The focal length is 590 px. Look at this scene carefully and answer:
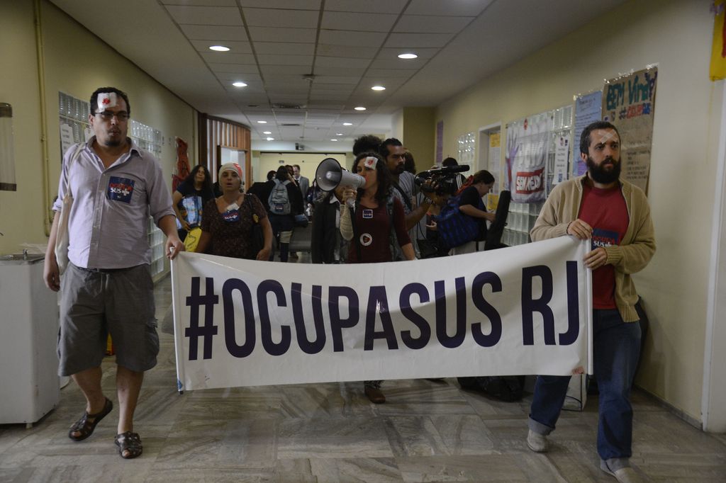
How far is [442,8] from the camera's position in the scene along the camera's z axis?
433 centimetres

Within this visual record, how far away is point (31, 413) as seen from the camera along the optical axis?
113 inches

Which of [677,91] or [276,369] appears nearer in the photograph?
[276,369]

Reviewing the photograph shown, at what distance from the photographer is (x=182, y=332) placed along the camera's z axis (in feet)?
8.34

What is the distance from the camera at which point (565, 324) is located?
256cm

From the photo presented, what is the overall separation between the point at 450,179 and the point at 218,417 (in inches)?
83.4

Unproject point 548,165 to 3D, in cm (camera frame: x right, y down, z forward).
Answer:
(166, -68, 526)

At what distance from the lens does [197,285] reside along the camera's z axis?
2564 mm

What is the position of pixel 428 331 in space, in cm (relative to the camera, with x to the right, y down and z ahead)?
(29, 40, 262)

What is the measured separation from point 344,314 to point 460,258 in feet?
1.89

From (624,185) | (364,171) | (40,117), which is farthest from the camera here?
(40,117)

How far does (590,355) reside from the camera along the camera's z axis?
2.50m

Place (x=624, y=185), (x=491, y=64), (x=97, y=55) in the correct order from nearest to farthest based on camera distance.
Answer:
1. (x=624, y=185)
2. (x=97, y=55)
3. (x=491, y=64)

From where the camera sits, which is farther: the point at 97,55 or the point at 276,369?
the point at 97,55

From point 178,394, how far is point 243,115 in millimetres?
9381

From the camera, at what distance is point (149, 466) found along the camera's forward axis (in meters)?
2.54

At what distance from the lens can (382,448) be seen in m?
2.75

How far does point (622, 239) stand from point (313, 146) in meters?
19.7

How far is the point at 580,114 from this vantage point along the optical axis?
464cm

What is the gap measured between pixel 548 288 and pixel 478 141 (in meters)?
5.20

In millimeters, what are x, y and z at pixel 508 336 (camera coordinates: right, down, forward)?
(647, 421, 2611)

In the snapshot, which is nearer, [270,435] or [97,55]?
[270,435]

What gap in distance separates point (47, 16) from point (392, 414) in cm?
369
